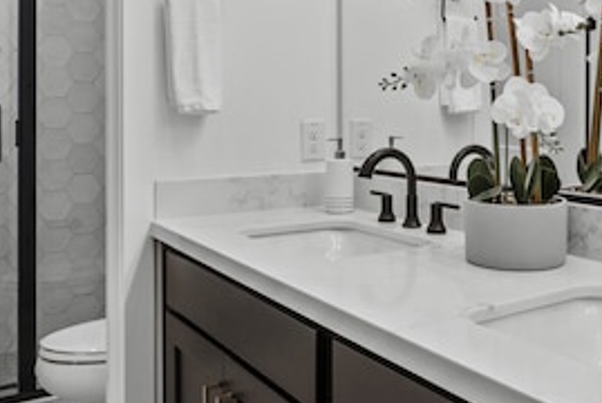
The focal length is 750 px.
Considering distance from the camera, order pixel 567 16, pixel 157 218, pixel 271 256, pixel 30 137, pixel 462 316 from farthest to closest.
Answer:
pixel 30 137
pixel 157 218
pixel 271 256
pixel 567 16
pixel 462 316

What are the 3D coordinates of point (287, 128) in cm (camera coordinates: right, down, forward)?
(-3, -20, 205)

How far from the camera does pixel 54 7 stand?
3076 millimetres

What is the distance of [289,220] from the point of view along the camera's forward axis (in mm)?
1861

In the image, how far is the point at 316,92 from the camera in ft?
6.84

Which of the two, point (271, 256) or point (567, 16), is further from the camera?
point (271, 256)

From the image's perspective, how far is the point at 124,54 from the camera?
1.82 m

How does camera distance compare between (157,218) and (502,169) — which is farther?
(157,218)

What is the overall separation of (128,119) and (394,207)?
0.69 metres

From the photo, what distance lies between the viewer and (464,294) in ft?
3.70

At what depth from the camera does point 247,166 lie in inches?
78.8

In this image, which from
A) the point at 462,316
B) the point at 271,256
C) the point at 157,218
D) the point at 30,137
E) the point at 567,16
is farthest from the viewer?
the point at 30,137

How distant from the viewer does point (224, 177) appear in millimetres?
1963

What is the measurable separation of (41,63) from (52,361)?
4.28 ft

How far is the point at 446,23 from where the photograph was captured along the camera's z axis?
1457 mm

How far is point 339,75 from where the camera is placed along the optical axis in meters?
2.10

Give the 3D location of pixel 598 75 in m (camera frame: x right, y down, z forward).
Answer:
(0.53, -0.23, 1.27)

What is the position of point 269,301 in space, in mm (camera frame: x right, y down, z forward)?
(-47, 163, 1304)

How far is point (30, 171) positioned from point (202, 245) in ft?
5.78

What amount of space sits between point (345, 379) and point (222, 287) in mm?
484

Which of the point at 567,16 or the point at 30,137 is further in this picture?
the point at 30,137

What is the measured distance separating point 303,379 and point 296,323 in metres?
0.08

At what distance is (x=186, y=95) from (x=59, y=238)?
5.28 feet
